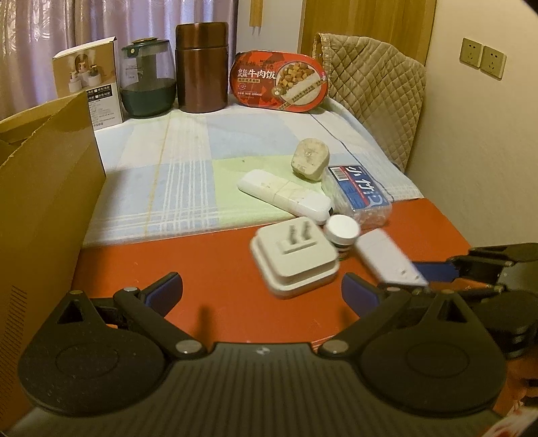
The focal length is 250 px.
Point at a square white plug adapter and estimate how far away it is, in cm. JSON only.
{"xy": [296, 260], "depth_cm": 19.4}
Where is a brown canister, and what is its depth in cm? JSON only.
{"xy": [200, 43], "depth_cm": 38.7}
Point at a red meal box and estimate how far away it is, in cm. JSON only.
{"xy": [279, 81], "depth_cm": 47.1}
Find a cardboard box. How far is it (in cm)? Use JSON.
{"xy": [51, 166], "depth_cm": 15.4}
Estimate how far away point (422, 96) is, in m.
0.64
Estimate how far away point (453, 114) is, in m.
0.59
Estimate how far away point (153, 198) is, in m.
0.27
